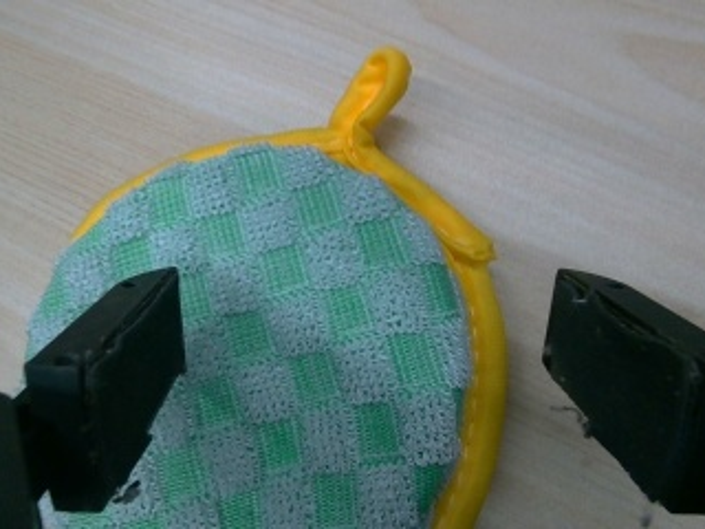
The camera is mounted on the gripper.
Query: depth of point <358, 283>
Use a full sentence.
Result: The distance between the camera and point <358, 283> comes out to 101 millimeters.
Query: depth of point <166, 300>
Use a full sentence.
Result: The distance between the camera and point <166, 300> comes out to 78 millimeters.
Query: depth of point <670, 488>
Use a full sentence.
Result: The distance between the camera and point <670, 488> comes out to 66 millimeters.
